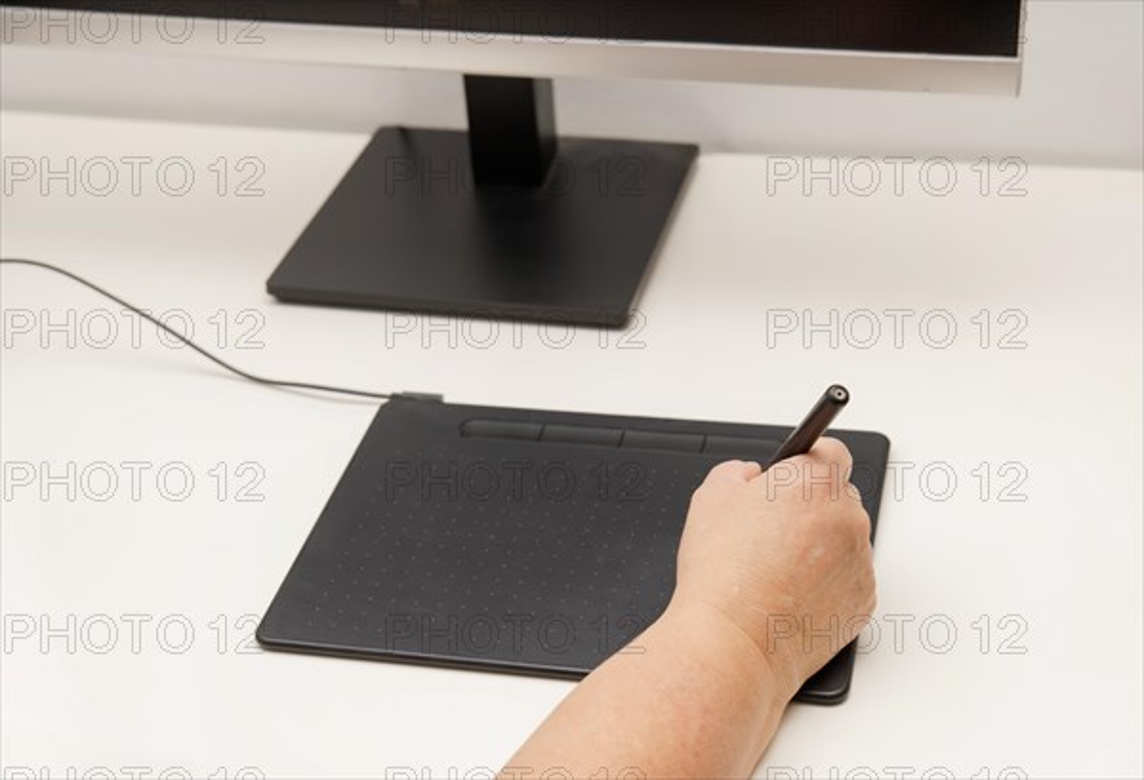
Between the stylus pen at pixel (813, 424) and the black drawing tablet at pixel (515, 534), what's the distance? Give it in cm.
Roughly 11.9 centimetres.
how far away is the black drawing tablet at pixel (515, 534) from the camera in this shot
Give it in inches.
Roughly 35.6 inches.
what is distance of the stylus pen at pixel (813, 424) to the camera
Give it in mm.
Roughly 839 millimetres.
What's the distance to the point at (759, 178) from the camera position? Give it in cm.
Roughly 112.2 centimetres.
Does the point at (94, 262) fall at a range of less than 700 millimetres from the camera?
No.
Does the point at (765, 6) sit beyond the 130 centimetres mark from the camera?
No.
